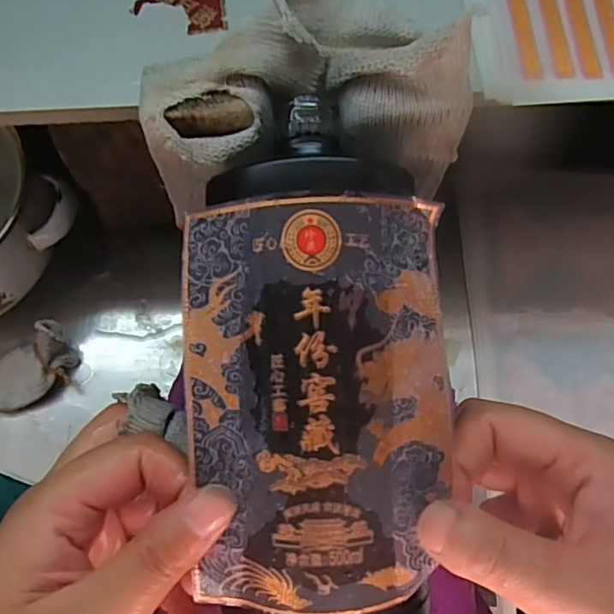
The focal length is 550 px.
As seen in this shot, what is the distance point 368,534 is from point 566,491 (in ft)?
0.233

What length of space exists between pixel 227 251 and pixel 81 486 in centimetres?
9.4

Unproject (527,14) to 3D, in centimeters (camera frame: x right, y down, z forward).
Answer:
(9.6, -12.8, 24.5)

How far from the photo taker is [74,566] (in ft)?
0.594

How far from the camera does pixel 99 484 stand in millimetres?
184

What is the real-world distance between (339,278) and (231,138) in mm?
74

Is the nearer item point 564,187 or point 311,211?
point 311,211

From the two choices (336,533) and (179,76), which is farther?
(179,76)

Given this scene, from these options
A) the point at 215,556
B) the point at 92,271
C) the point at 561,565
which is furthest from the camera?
the point at 92,271

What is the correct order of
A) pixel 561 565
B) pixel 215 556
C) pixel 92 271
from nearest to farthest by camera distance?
pixel 561 565
pixel 215 556
pixel 92 271

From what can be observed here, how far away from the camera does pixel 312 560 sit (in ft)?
0.577

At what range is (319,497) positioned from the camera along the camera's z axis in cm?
17.7

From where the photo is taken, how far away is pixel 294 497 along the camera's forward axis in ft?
0.584

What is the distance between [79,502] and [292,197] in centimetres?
12.4

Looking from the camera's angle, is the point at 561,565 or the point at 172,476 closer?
the point at 561,565

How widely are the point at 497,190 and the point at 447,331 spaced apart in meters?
0.102

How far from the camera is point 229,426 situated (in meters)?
0.189

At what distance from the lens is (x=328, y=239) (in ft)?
0.587

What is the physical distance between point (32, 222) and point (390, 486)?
0.236 m

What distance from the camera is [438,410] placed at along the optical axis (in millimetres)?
190

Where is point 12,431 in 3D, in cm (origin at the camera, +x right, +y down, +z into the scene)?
(-16.3, 6.9, 30.0)

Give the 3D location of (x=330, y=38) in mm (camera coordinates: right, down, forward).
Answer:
(9, -107, 221)

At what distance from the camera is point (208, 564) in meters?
0.189
